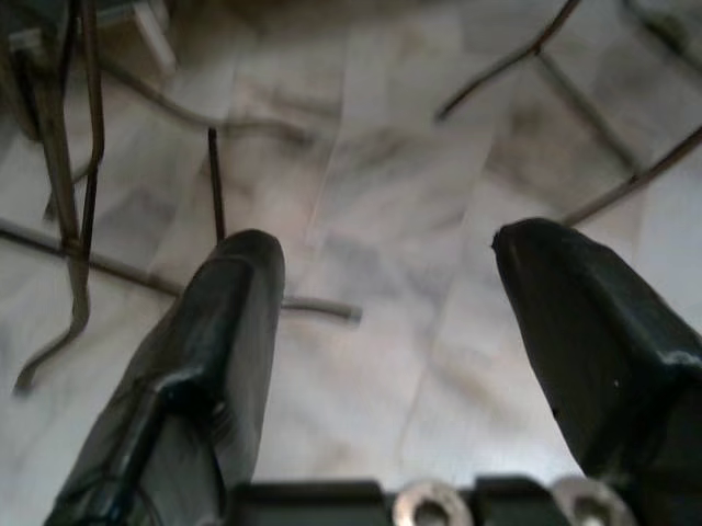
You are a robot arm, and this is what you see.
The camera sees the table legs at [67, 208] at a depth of 0.61 metres.
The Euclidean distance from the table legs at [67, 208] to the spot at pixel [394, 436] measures 0.59 metres.
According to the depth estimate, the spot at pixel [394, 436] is 0.72 metres from the camera.
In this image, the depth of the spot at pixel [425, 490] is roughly 0.08 metres.
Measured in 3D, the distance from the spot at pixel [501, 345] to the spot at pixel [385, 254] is 0.28 metres.
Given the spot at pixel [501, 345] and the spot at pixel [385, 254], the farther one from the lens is the spot at pixel [385, 254].
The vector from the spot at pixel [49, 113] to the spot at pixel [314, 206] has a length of 0.54 metres.
